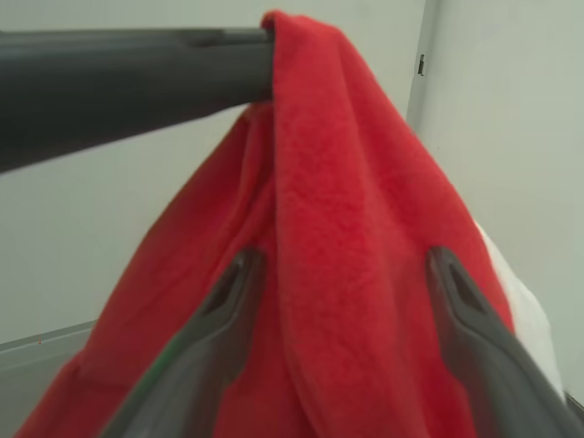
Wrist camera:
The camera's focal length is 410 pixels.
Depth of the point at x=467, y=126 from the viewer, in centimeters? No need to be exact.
77 cm.
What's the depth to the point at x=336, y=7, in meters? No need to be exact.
0.69 m.
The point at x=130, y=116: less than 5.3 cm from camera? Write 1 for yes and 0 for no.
0
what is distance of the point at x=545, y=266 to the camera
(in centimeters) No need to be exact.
64 cm.
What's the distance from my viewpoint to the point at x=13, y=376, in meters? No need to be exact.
0.70 m.
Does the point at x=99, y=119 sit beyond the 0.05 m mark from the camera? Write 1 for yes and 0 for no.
1
